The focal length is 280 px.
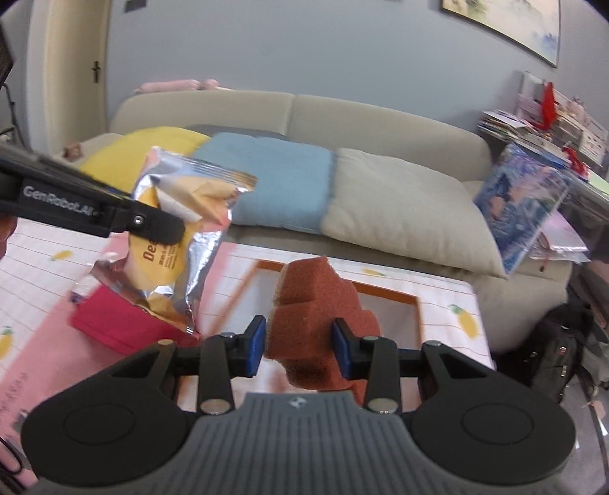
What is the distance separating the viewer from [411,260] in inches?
23.93

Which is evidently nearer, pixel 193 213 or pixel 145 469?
pixel 145 469

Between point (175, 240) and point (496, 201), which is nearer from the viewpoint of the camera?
point (175, 240)

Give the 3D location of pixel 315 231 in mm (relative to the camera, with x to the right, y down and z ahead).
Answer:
(33, -54, 620)

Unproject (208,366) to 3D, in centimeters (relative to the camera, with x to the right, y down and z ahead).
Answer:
(-2.6, 3.2, 7.5)

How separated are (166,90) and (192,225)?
1499 millimetres

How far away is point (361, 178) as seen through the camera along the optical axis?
0.66 meters

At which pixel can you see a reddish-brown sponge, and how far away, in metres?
(315,304), 0.141 metres

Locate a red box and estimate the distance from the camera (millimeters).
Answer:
(114, 323), 247 millimeters

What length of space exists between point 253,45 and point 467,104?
44.21 inches

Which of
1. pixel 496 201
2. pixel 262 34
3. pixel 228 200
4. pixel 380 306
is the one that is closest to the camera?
pixel 228 200

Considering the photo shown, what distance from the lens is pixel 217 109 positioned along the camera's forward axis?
1.15 metres

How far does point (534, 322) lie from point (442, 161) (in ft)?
2.63

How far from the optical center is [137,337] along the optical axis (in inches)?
9.48

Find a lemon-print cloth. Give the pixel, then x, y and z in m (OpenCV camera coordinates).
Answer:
(450, 304), at (0.297, 0.095, 0.503)

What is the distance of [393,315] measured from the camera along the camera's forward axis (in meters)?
0.36

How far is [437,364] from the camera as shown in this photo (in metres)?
0.07

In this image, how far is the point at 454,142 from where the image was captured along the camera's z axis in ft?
3.57

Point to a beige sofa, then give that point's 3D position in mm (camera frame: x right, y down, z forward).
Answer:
[381,117], at (356, -606, 1110)

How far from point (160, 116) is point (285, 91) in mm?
634

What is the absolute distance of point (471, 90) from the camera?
3.541ft
